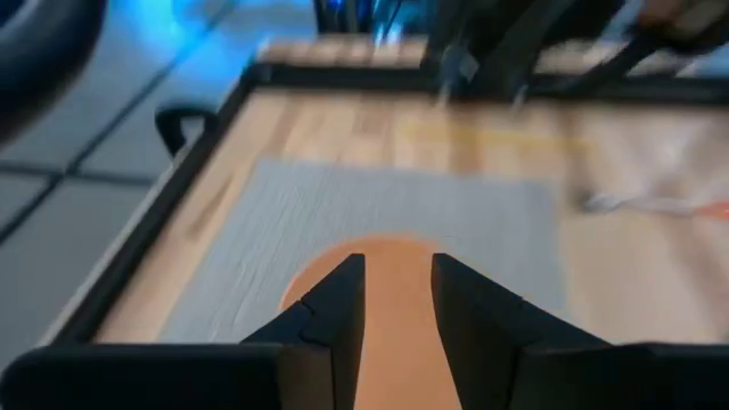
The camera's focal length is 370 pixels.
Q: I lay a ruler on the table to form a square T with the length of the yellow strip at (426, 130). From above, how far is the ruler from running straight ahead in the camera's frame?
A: 15°.
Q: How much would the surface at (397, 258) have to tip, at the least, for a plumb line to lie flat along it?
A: 34°.
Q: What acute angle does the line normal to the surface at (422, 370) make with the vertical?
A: 3°.
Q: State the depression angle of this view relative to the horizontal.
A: 48°.
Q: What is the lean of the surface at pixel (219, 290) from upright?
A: 89°.
